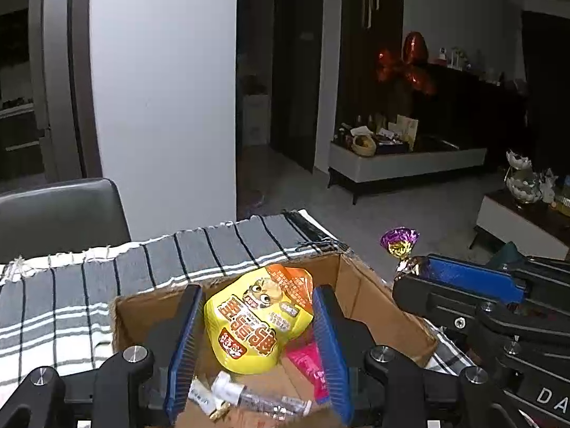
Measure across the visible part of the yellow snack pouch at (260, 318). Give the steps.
Physical size: about 4.5 cm
Edges: (213, 353), (312, 281)
Apparent size = sqrt((312 - 213)^2 + (353 - 281)^2) = 122 px
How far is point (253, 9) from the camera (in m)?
3.078
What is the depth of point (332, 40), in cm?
225.0
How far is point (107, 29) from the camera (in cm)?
98.2
